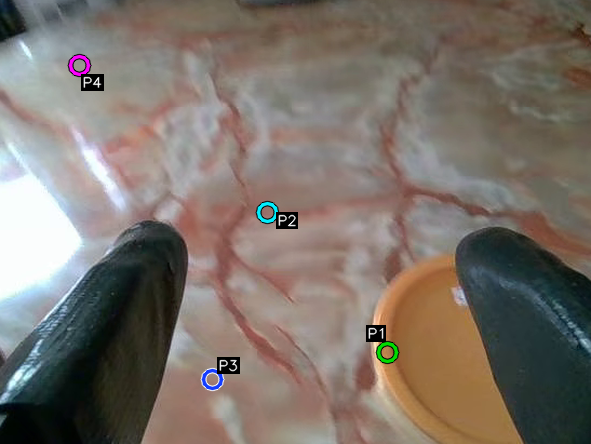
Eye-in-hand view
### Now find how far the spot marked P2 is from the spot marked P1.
~7 inches

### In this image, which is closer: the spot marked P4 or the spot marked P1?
the spot marked P1

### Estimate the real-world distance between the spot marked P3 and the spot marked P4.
~20 inches

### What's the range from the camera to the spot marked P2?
~15 inches

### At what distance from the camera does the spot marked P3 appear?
~11 inches

